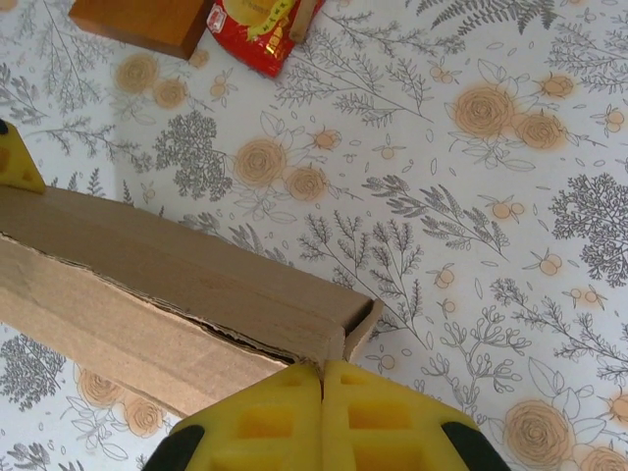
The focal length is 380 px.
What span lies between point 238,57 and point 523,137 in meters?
0.23

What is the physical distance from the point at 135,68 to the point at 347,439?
368 mm

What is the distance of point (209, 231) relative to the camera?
0.954ft

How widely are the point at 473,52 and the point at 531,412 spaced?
0.851 ft

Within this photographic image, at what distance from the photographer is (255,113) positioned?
0.31 meters

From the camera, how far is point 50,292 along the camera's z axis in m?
0.12

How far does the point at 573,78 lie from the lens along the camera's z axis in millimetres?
280

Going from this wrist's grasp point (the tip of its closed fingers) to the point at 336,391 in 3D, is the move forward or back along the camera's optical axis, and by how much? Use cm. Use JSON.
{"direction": "back", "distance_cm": 1.9}

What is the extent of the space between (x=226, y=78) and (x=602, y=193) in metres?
0.30

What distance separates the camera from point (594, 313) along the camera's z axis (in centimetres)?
24.2

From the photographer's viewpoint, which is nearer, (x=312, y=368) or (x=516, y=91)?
(x=312, y=368)

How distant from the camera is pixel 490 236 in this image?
0.859 ft

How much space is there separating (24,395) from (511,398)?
340 mm

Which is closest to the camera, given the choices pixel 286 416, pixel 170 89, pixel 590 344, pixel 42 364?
pixel 286 416

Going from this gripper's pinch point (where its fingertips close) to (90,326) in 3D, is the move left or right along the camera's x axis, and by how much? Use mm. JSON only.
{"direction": "left", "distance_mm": 70}

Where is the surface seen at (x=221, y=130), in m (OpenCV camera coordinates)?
(-0.077, -0.085, 0.309)

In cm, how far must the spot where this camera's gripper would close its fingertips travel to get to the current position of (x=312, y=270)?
18.0

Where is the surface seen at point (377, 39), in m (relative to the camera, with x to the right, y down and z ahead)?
(0.049, -0.159, 0.310)

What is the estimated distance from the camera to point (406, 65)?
301 mm

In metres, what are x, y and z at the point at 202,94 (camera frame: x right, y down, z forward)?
(-0.096, -0.118, 0.320)

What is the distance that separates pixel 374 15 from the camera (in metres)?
0.32

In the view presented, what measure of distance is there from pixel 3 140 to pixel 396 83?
0.825 feet

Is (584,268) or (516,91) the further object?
(516,91)

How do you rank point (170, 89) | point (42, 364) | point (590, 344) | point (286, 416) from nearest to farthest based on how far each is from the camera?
point (286, 416) < point (590, 344) < point (42, 364) < point (170, 89)

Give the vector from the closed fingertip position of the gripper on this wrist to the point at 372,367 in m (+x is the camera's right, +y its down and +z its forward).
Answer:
(0.035, 0.052, 0.159)

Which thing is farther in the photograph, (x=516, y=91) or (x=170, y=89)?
(x=170, y=89)

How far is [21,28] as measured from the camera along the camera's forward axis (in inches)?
14.37
